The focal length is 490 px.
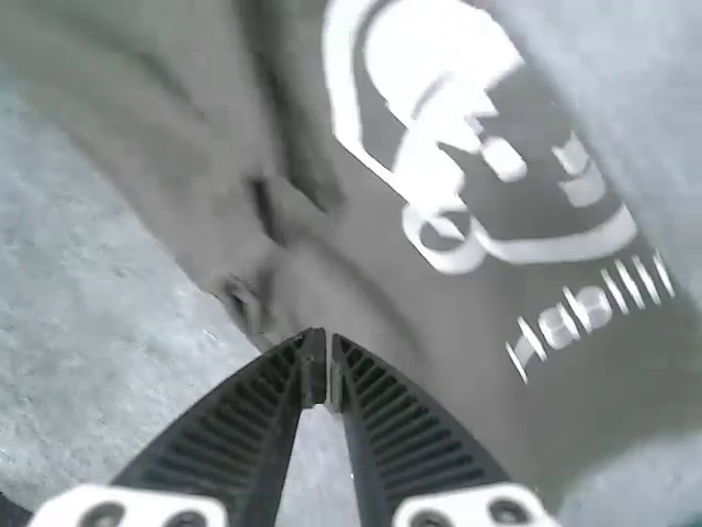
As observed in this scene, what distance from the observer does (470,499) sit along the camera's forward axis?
75 millimetres

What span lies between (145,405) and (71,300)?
0.059 meters

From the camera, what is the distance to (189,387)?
227 millimetres

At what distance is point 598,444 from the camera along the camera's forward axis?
24.1 centimetres

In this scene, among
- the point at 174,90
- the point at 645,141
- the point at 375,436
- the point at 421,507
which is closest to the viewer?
the point at 421,507

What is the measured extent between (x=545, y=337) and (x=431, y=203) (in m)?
0.081

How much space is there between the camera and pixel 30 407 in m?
0.231

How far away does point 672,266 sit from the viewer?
20.2cm

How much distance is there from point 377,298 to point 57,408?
0.532 feet

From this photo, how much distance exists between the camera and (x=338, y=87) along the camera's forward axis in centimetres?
17.2

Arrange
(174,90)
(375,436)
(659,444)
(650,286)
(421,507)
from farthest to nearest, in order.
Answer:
1. (659,444)
2. (650,286)
3. (174,90)
4. (375,436)
5. (421,507)

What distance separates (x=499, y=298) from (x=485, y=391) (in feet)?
0.159

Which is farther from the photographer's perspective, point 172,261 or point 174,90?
point 172,261

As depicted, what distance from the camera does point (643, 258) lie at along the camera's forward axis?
20.1cm

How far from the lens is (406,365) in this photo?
210mm

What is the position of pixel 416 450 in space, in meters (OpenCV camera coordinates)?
(0.010, 0.034, 0.091)

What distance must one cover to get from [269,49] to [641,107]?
131 millimetres

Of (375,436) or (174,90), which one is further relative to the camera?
(174,90)

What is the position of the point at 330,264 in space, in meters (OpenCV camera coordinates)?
(-0.012, 0.000, 0.188)

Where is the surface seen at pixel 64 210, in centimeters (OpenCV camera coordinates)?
(-11.5, -2.1, 19.2)

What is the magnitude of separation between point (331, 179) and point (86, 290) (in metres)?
0.115

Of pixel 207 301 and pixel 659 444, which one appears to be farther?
pixel 659 444

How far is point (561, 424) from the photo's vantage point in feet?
0.776
